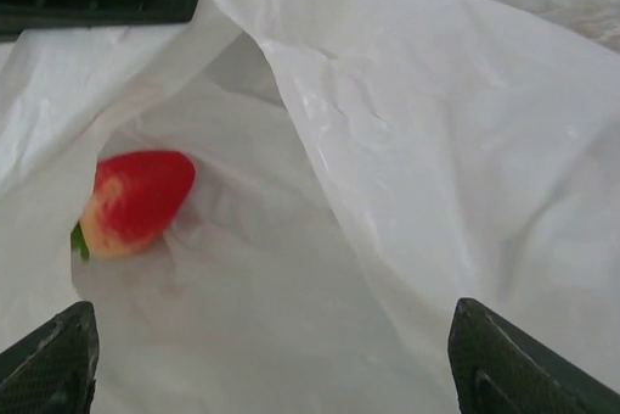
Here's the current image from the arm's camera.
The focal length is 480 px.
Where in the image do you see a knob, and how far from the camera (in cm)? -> This image doesn't seem to have a knob in it.
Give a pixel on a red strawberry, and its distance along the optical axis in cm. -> (133, 202), 27.0 cm
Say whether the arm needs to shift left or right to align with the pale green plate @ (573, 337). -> I can't spot any pale green plate.
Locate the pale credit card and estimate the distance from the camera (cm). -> I don't see the pale credit card anywhere in the frame.
